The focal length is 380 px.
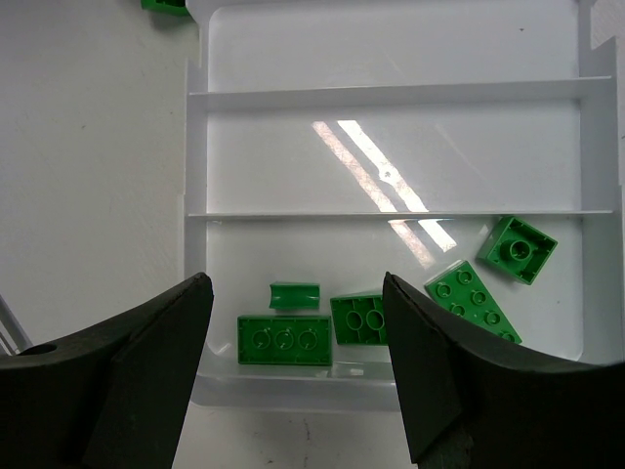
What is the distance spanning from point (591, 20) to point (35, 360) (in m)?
0.338

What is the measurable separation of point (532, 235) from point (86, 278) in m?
0.319

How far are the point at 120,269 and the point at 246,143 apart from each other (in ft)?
0.445

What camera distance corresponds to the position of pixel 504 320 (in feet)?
0.811

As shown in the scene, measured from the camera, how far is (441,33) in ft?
0.869

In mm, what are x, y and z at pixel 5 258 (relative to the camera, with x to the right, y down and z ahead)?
(-244, 14, 300)

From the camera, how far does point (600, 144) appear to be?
23.6 centimetres

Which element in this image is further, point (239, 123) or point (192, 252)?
point (239, 123)

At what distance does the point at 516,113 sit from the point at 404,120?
7.5 cm

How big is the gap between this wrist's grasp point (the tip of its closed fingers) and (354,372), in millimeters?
121

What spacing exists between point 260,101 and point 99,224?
0.509 ft

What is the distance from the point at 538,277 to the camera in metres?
0.256

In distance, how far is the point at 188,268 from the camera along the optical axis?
251 millimetres

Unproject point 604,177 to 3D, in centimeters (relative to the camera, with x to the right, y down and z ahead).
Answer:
(17.9, -3.9, 23.2)

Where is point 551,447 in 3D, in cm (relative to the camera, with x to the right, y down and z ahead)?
(3.2, 2.8, 5.1)

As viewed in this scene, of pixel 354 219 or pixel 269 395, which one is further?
pixel 354 219

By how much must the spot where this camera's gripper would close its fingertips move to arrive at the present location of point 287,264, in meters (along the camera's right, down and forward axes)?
(-0.012, 0.001, 0.124)

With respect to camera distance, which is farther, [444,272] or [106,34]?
[106,34]

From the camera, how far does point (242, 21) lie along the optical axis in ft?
0.920

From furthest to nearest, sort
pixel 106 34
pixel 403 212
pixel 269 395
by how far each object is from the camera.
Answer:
pixel 106 34 → pixel 403 212 → pixel 269 395

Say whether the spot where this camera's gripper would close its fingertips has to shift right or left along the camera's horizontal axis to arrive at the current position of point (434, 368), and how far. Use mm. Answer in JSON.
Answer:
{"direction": "right", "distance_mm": 35}

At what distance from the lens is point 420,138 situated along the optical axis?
0.871 feet

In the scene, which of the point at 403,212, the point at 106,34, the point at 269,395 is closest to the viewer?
the point at 269,395

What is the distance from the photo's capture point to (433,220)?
0.264 meters

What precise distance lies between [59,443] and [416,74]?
0.276 m

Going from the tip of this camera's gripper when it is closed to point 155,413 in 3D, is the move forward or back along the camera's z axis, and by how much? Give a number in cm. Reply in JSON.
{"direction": "back", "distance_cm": 5.1}

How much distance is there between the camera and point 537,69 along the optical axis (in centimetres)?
25.7
